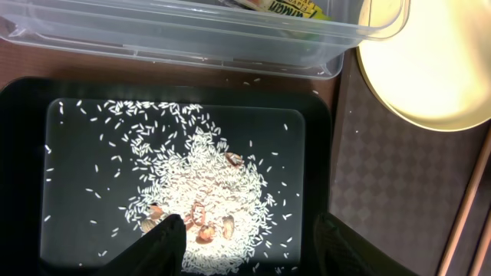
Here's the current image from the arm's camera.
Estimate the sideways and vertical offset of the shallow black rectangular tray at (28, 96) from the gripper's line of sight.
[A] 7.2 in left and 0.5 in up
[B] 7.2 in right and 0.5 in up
[A]
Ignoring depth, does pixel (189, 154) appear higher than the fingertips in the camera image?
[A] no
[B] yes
[B]
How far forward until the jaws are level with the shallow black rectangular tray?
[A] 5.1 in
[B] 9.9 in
[A]
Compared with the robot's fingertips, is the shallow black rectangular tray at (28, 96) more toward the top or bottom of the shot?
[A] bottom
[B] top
[B]
